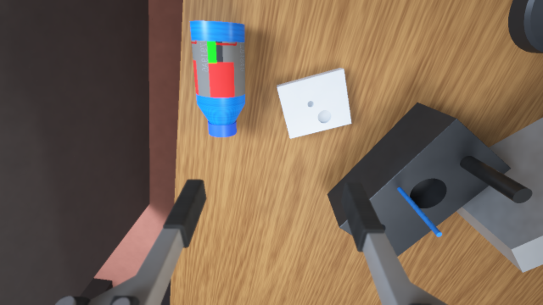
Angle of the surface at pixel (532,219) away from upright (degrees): 0
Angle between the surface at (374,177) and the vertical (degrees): 0
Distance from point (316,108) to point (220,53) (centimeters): 11.5
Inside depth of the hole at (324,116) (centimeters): 0.5
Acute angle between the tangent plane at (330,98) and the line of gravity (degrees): 90
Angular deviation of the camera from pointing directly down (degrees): 24
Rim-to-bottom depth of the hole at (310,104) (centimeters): 0.4
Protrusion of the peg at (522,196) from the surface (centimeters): 5.7
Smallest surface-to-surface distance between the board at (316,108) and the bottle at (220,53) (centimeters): 3.4
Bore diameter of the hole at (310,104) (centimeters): 0.7
